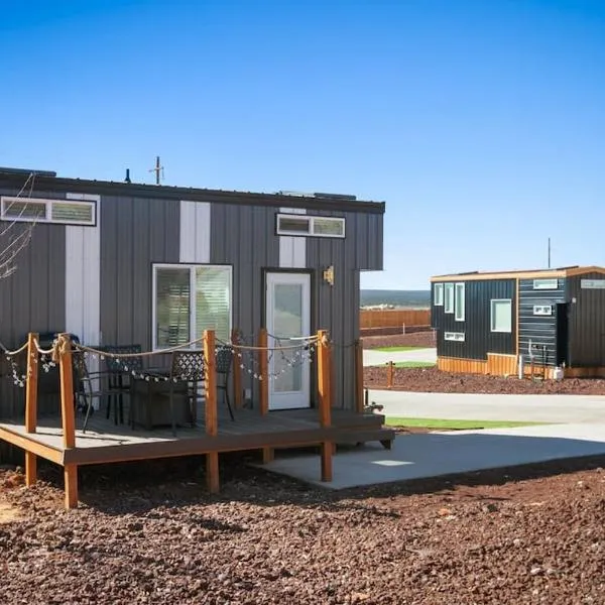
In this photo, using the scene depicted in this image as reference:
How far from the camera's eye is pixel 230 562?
569 centimetres

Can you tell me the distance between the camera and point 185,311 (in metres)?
10.4

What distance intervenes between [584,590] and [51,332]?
6.29m

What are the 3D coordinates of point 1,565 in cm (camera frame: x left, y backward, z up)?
(183, -550, -159)

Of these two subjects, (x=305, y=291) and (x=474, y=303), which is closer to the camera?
(x=305, y=291)

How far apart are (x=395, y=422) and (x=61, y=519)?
775 centimetres

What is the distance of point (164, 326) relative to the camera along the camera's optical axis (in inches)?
404

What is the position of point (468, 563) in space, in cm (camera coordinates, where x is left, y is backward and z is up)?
(-102, -559, -161)

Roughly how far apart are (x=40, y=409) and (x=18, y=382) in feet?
2.46

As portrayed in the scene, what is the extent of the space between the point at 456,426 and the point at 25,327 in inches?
267

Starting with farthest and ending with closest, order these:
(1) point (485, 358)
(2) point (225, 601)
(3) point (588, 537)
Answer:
(1) point (485, 358), (3) point (588, 537), (2) point (225, 601)

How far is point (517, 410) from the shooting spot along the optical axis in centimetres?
1552

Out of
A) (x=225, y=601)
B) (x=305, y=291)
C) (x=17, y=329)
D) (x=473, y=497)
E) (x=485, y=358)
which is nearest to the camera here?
(x=225, y=601)

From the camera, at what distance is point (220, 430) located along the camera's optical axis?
8.69 m

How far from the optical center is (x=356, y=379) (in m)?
10.8

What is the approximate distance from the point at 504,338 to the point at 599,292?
263cm

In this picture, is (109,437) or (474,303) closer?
(109,437)

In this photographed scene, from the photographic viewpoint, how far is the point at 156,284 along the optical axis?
1021cm

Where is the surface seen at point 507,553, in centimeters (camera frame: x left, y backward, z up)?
(-131, -578, -160)

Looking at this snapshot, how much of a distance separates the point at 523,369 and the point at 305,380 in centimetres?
1197

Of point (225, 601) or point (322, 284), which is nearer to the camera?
point (225, 601)

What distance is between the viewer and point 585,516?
6.59m

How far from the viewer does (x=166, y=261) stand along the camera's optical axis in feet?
33.5
